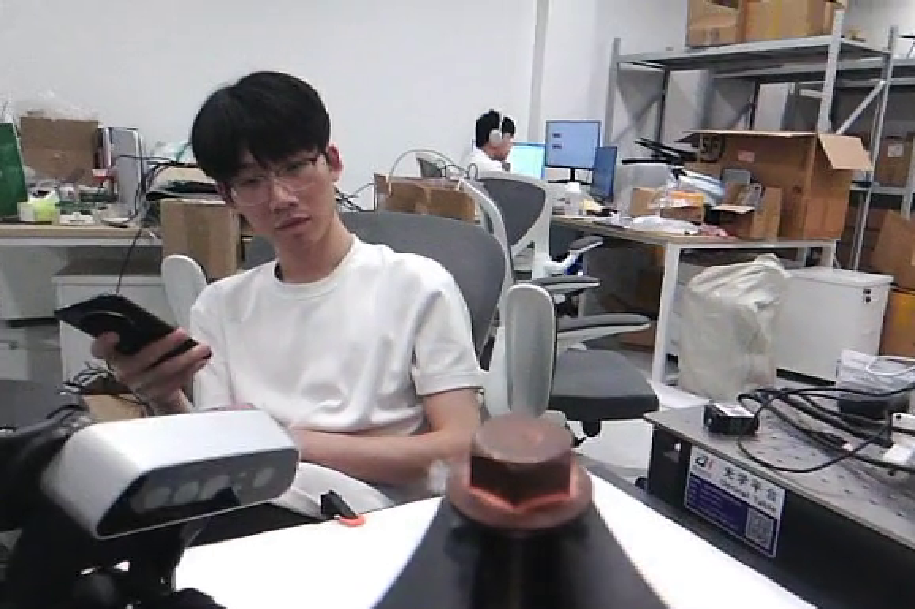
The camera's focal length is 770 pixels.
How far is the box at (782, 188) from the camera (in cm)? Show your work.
Real size ~ 45.3 cm
Opposite edges: (781, 236), (784, 131)
Size in pixels = sqrt((784 - 781)**2 + (236 - 131)**2) = 105 px
Distance from the camera = focal length * real size / size in pixels = 770 * 45.3 / 105 = 332.2 cm
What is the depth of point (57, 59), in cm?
315.1
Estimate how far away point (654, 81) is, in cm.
477.5
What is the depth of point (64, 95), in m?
3.192
